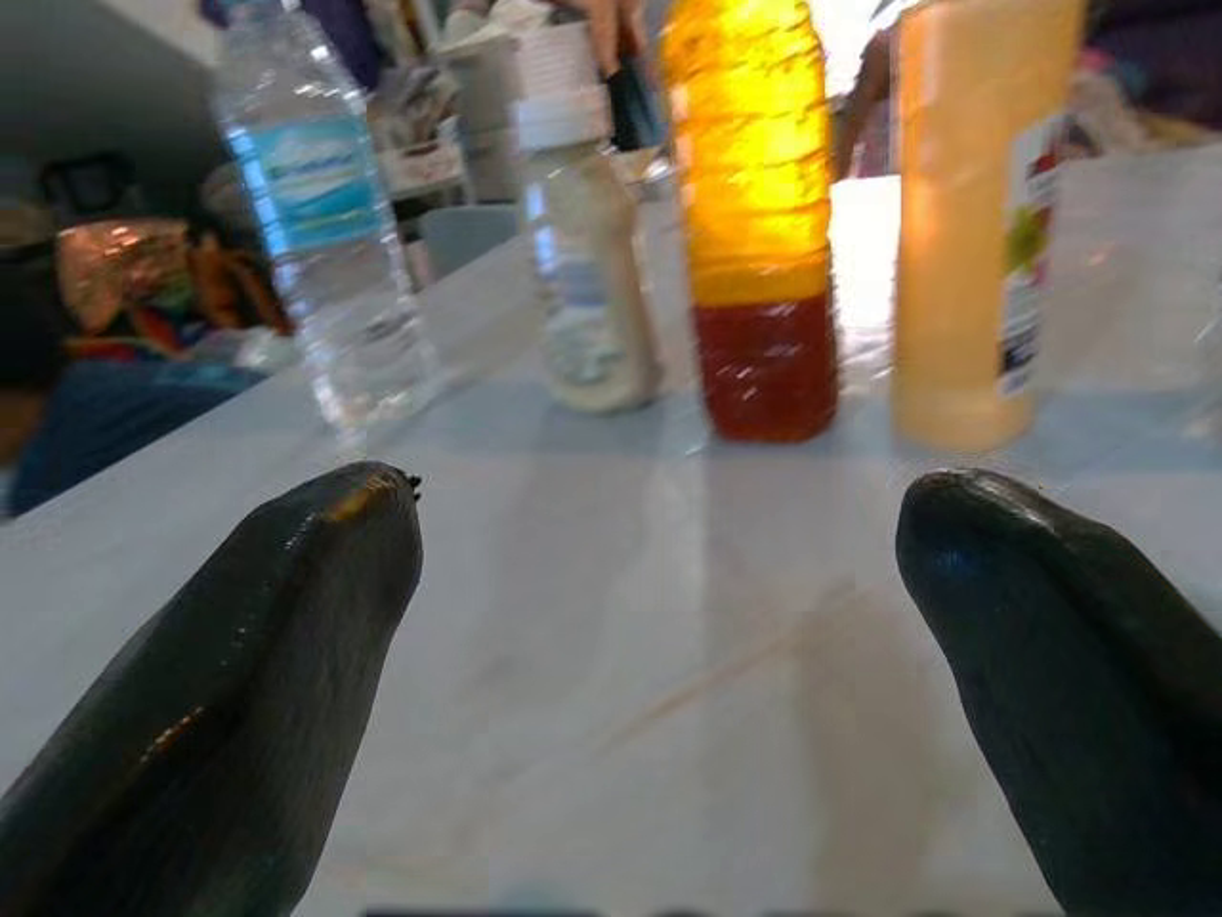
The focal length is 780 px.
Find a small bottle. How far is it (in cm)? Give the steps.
Position in the image: (579, 211)
Opposite edges: (526, 227), (637, 210)
Apparent size = √((637 - 526)² + (227 - 210)²) = 112 px
Real size ≈ 4.8 cm
Depth = focal length · real size / apparent size = 780 · 4.8 / 112 = 33.4 cm
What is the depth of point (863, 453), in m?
0.30
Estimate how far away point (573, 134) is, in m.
0.32
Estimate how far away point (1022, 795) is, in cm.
7.7
